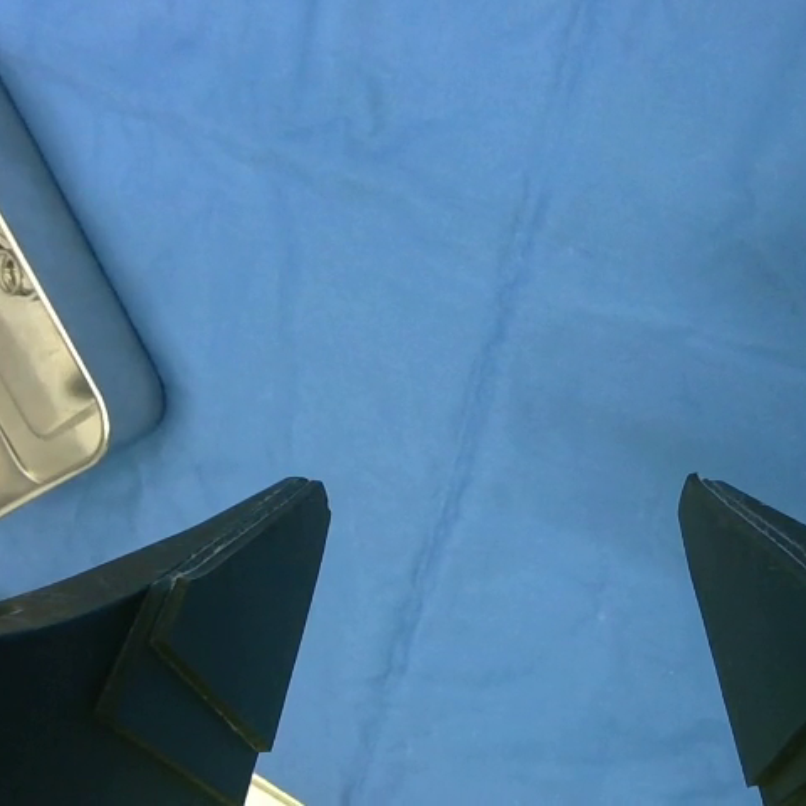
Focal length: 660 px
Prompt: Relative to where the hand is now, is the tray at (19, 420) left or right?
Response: From what I can see, left.

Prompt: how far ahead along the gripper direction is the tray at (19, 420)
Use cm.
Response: Roughly 17.0 cm ahead of the tips.

